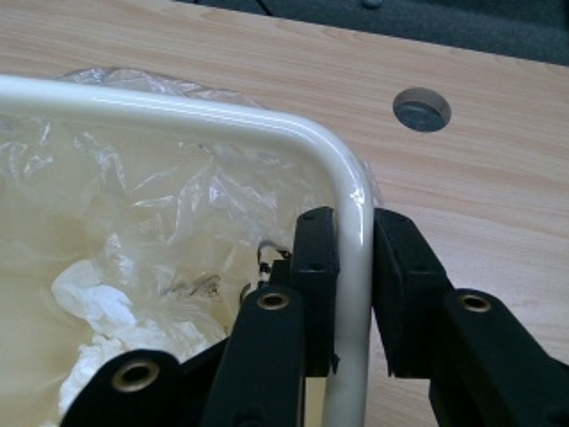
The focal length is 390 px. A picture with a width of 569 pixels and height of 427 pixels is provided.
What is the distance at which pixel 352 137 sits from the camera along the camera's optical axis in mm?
308

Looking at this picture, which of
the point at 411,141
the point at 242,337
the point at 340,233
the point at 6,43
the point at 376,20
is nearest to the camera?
the point at 242,337

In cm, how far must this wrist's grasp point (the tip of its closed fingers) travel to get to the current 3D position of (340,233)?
1.7

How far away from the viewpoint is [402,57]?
1.142 feet

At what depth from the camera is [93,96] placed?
0.11 meters

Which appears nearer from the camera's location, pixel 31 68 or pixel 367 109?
pixel 367 109

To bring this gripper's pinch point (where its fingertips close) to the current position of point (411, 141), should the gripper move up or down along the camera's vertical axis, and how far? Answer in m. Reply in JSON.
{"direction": "up", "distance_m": 0.065}

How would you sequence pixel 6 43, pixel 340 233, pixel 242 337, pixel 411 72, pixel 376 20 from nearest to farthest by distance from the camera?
pixel 242 337 → pixel 340 233 → pixel 411 72 → pixel 6 43 → pixel 376 20

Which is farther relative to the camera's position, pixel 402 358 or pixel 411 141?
pixel 411 141

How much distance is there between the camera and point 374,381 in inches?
8.96

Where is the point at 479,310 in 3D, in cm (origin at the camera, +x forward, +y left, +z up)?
(6.4, -3.4, -1.7)

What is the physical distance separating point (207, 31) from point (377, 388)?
1.106 ft

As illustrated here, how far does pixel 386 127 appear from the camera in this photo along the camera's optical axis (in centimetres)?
31.2

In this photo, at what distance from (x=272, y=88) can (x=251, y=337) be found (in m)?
0.30

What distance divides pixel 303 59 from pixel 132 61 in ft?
0.50

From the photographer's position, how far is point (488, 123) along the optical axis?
311 mm

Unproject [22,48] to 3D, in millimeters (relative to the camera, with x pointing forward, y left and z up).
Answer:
(364, 233, 147)

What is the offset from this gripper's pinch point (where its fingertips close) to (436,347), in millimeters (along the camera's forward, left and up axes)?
(-41, -10, -19)

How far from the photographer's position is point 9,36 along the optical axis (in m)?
0.37

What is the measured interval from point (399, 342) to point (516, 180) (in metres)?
0.27

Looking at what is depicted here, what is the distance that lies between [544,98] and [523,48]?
1.21 m

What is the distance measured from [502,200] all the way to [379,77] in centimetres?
14.9

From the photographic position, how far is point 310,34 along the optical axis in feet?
1.20

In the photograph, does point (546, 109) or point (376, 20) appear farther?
point (376, 20)

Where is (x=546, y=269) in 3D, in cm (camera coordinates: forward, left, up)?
(25.3, -18.2, -3.9)

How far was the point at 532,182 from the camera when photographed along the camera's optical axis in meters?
0.28

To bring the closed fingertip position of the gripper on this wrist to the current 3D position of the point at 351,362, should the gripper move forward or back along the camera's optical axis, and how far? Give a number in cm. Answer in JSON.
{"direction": "back", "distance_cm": 2.5}
